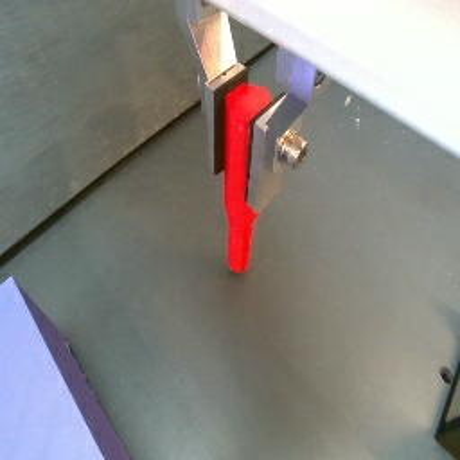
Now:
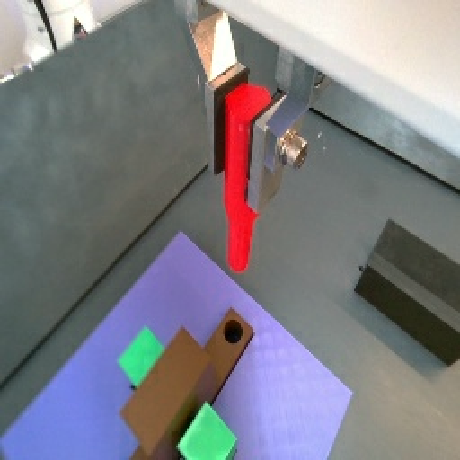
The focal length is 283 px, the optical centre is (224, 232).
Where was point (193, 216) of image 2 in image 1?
[101, 234]
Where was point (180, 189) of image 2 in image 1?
[87, 183]
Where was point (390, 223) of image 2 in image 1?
out of view
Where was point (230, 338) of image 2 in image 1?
out of view
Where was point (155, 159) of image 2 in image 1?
[30, 122]
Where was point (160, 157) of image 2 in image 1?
[43, 120]
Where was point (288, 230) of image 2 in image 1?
[282, 273]
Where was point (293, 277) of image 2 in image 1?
[287, 388]
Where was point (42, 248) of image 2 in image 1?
out of view
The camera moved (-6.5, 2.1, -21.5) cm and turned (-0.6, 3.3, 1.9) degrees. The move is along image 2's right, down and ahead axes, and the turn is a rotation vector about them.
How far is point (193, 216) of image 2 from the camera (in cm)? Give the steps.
In image 1: (101, 234)
Lens distortion: small
Without the rotation = (101, 234) rotated by (0.6, -3.3, -1.9) degrees = (81, 236)
Parallax in x = 81 − 193 = -112 px
Pixels from centre = 81 − 224 = -143 px
Depth = (focal length × move right − pixels from centre × move ahead) / parallax = (283 × (-6.5) − (-143) × (-21.5)) / (-112) = (-1839.5 − 3074.5) / (-112) = -4914 / (-112) = 43.9 cm
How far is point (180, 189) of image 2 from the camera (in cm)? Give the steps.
In image 1: (87, 183)
Lens distortion: small, but non-square pixels can throw off triangulation
Depth by eye ≈ 45.2 cm
